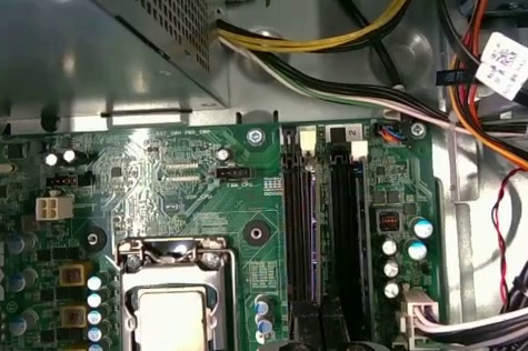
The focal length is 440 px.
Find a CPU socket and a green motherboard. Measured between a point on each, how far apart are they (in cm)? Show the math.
CPU socket: at (179, 281), depth ≈ 19.2 cm
Green motherboard: at (256, 217), depth ≈ 19.7 cm
Gap in the image plane ≈ 4.3 cm
Depth gap = 19.7 − 19.2 = 0.5 cm
Total distance = √(gap in the image plane² + depth gap²) = √(4.3² + 0.5²) = 4.3 cm
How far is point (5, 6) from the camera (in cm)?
7.8
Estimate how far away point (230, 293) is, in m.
0.193
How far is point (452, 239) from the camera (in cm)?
19.9
